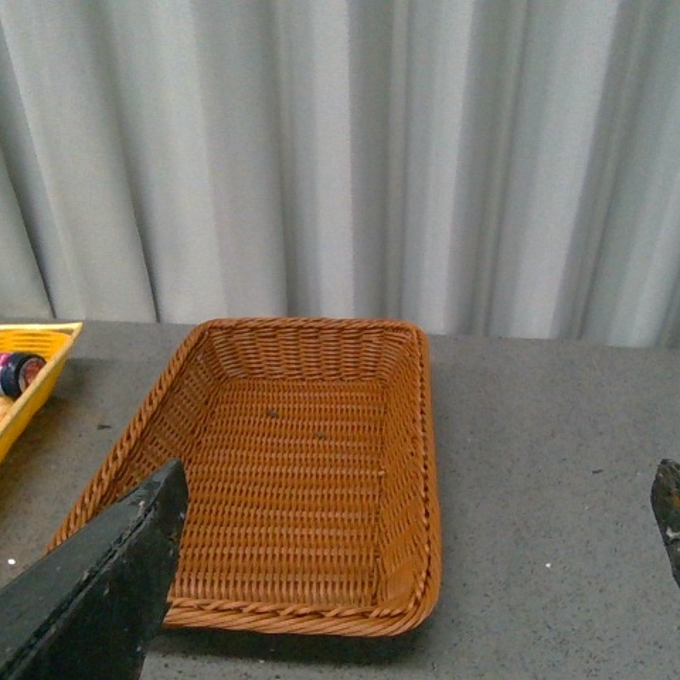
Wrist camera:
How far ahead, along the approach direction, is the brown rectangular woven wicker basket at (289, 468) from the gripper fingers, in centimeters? 29.3
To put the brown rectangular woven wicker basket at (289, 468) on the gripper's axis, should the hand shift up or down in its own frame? down
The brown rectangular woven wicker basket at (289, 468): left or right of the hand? left
